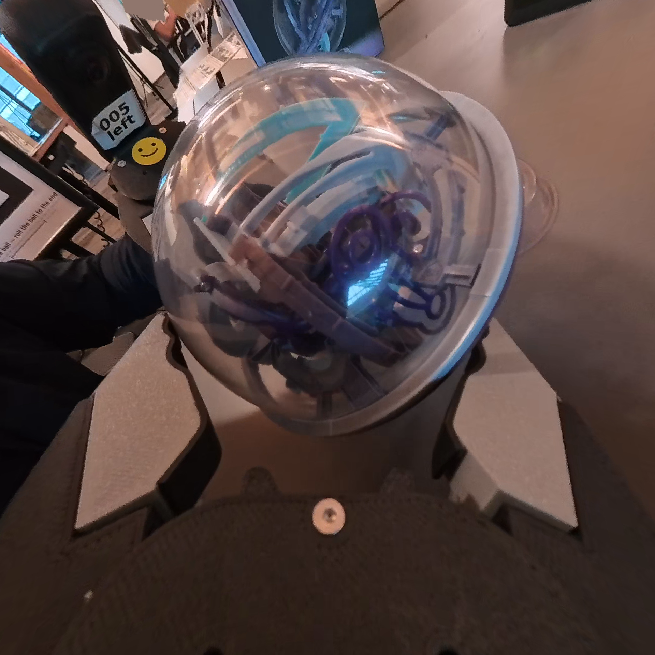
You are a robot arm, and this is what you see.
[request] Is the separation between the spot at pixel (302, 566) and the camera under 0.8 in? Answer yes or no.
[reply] No
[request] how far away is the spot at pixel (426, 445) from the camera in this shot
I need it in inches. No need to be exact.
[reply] ~6 in
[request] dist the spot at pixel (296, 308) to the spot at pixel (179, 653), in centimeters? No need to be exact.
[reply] ~7 cm
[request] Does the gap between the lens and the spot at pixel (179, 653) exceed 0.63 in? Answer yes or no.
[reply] Yes
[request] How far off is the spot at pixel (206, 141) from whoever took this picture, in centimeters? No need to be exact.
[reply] ~10 cm
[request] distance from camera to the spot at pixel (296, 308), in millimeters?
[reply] ~91 mm
